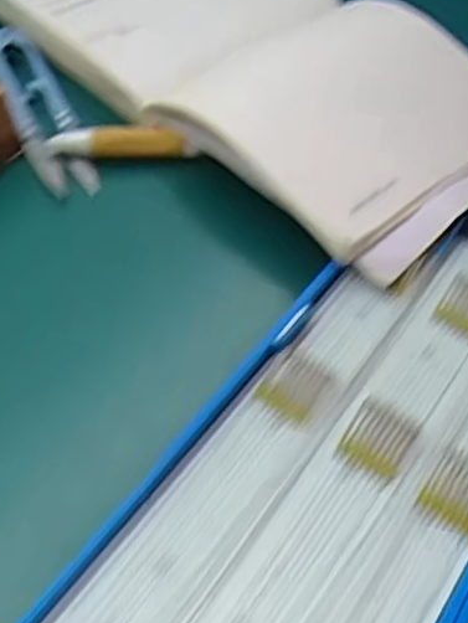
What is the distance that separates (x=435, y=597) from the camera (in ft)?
0.63

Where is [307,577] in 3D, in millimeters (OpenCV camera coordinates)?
(20, 71, 198)

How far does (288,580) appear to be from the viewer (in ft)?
0.65

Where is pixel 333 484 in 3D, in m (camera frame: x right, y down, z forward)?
(0.029, 0.050, 0.212)

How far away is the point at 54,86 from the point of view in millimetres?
316

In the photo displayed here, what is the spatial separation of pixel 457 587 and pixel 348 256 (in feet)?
0.36

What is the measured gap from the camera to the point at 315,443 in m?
0.22

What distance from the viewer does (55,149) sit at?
29.4 cm

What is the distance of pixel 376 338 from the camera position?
0.24 meters

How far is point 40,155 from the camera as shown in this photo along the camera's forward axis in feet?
0.96

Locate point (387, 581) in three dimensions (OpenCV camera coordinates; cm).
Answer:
(4.2, 7.2, 19.6)

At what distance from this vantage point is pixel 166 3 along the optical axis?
0.33 metres

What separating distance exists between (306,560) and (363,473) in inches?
1.19

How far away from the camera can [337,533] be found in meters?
0.20
